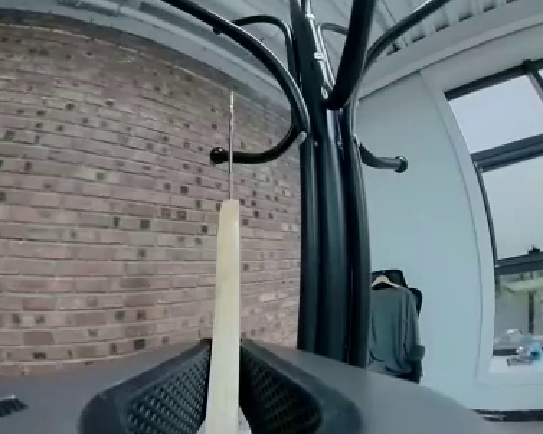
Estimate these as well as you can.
Q: Taking depth into account, what's the distance between the rack located at (323,144) and the point at (308,78) in meters? A rough figure will do.
A: 0.08
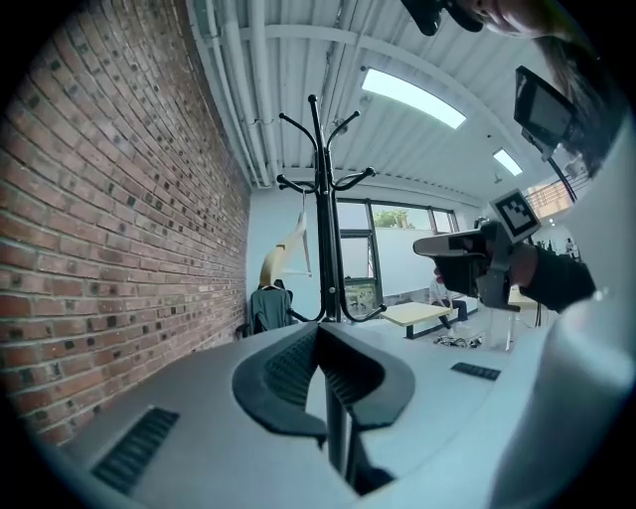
Q: Taking depth into account, what's the distance between the point at (212,165) and the rack located at (321,198) in meters? A rough figure will do.
A: 1.21
